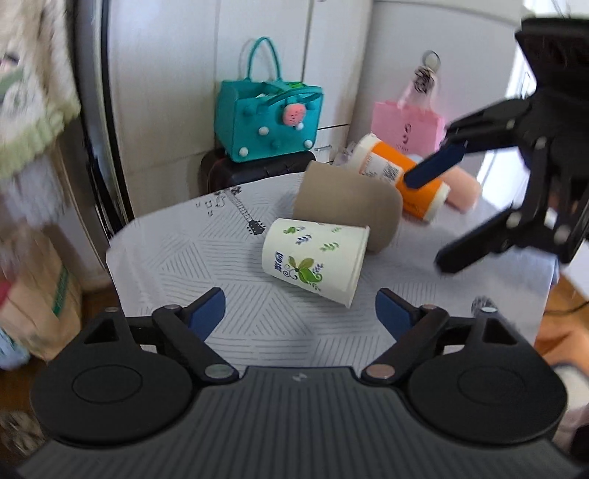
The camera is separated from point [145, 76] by 572 mm.
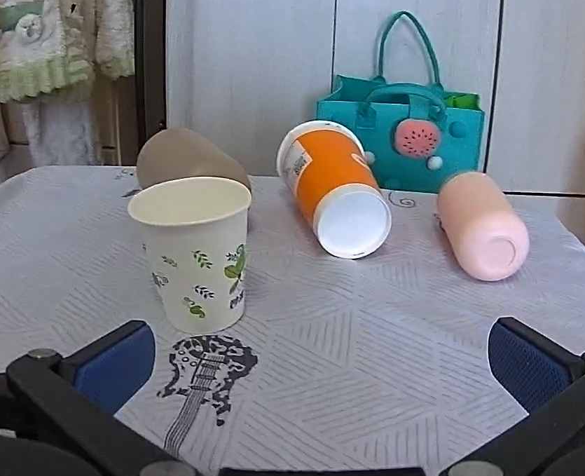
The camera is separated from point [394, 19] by 943 mm.
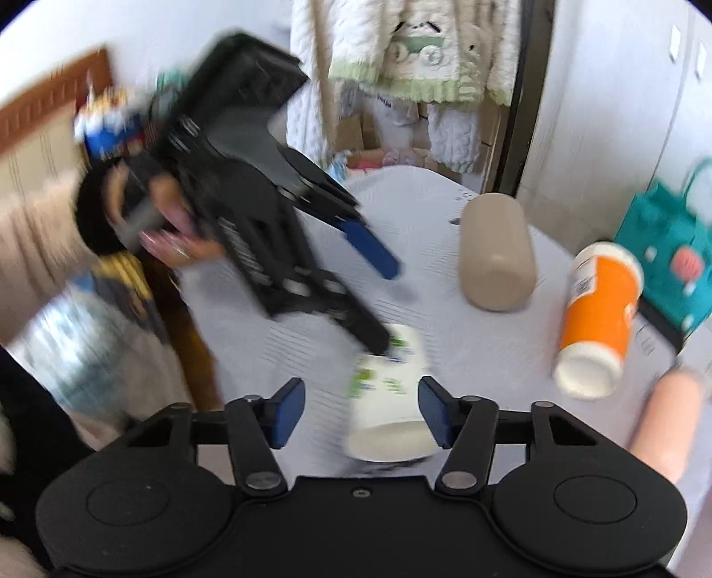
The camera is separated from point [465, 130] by 860 mm.
